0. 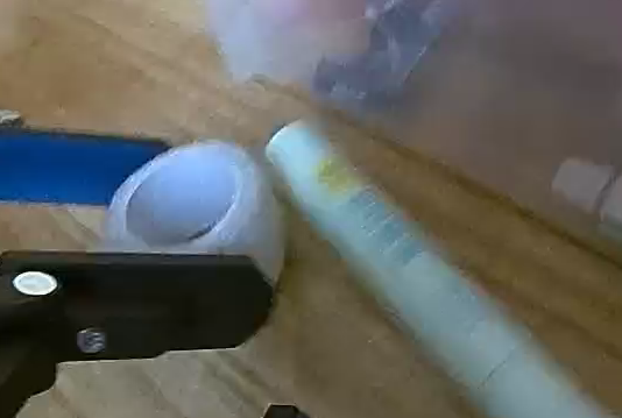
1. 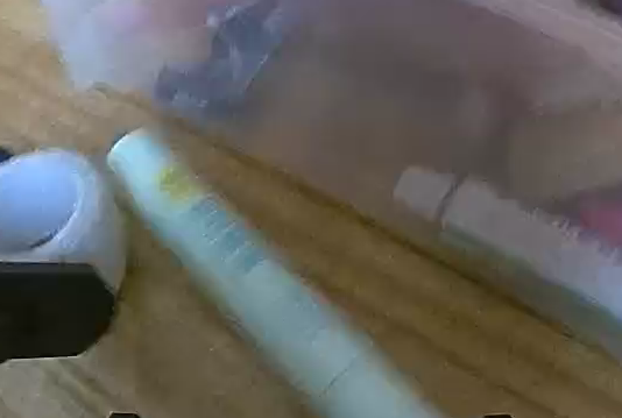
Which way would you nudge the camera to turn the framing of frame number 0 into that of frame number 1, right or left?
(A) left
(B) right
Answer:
(B)
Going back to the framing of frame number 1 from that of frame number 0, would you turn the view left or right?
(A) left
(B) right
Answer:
(B)
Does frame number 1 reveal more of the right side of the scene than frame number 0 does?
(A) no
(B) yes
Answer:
(B)
